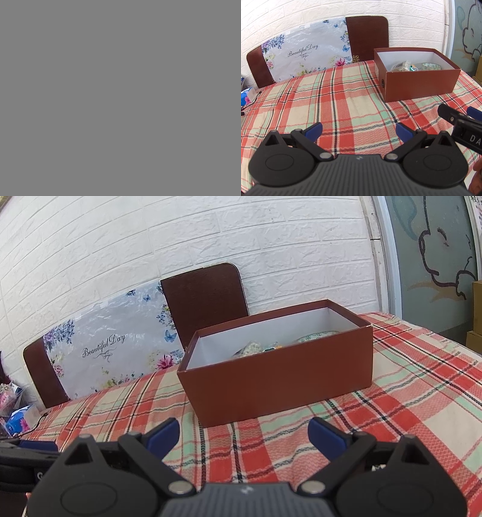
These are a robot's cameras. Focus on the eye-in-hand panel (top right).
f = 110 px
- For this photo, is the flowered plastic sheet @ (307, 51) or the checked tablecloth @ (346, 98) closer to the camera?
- the checked tablecloth
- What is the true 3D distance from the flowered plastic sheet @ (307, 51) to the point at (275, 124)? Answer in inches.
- approximately 14.2 in
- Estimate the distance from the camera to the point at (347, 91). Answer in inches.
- approximately 14.7 in
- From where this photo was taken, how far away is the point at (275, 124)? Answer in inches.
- approximately 11.2 in
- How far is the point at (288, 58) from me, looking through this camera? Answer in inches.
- approximately 18.3 in
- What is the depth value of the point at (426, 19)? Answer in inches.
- approximately 18.3 in
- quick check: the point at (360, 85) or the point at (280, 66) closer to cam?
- the point at (360, 85)
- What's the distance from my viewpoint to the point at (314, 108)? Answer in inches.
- approximately 12.7 in
